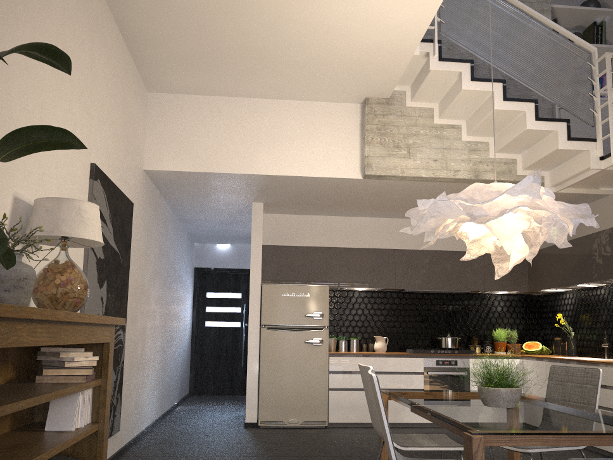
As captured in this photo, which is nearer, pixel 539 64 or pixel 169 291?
pixel 539 64

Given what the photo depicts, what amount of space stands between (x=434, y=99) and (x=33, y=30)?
155 inches

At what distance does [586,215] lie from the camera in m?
2.97

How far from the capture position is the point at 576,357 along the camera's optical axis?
6453mm

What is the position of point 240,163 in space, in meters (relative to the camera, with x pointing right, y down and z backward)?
(-0.67, -0.69, -5.82)

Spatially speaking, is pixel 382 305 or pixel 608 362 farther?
pixel 382 305

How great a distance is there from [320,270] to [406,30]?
343cm

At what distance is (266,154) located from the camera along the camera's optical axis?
5.86 metres

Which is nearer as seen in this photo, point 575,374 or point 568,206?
point 568,206

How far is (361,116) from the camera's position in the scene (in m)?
6.03

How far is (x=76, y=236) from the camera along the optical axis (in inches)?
109

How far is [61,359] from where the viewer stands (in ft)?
9.16

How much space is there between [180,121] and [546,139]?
3.62m

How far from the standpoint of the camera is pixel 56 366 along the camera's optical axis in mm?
2786

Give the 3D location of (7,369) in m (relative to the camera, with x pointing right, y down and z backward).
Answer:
(-1.41, 0.66, -2.63)

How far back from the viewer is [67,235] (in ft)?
9.04

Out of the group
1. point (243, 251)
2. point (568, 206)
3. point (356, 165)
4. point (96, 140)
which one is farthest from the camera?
point (243, 251)

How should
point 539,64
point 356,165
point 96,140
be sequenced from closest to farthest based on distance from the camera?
point 96,140
point 539,64
point 356,165

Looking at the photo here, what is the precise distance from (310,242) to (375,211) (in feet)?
3.20

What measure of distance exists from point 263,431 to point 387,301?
96.1 inches

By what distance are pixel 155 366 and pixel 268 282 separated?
1.70 m

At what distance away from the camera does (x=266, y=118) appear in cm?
594

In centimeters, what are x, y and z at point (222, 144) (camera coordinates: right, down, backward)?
(-86, -88, -584)
